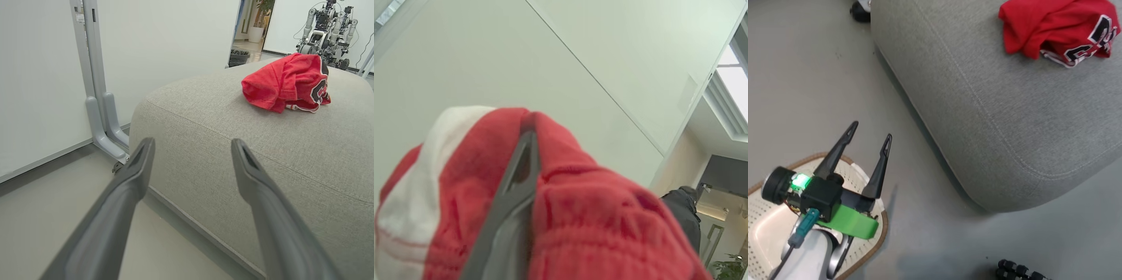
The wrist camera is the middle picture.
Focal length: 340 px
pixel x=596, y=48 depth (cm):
102.6
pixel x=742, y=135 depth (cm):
395.6
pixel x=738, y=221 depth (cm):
431.3
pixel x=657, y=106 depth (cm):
125.2
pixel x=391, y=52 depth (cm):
66.6
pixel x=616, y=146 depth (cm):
114.1
